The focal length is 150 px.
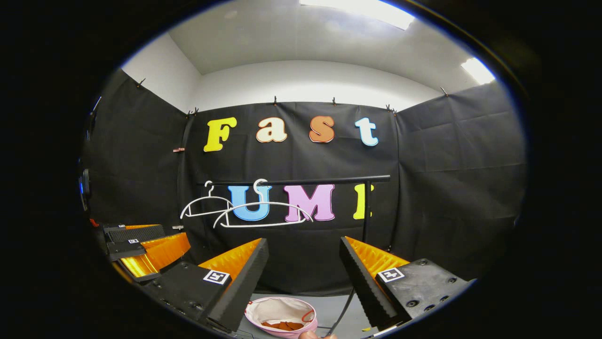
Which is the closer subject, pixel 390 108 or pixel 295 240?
pixel 295 240

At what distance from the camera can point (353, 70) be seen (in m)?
1.673

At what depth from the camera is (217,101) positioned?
4.616 ft

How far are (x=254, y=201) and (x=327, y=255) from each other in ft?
2.268

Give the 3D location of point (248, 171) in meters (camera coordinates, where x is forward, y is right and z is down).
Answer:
(1.025, -0.389, -0.017)

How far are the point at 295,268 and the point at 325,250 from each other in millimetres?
280

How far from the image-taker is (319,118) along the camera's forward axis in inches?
44.86

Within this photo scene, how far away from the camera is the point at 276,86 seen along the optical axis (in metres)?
1.521

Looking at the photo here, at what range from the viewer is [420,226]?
0.807 meters

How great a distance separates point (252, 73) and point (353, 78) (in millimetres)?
1403

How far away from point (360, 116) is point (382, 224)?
1.034 metres

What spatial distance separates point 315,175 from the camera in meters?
1.063

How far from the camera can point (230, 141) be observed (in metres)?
1.054

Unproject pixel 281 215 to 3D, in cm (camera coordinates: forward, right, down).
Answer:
(97.8, -14.0, 32.7)

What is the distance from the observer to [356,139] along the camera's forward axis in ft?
3.664

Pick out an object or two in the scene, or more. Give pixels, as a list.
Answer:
- dark cable (345, 301)
- rail (301, 181)
- brown garment (282, 325)
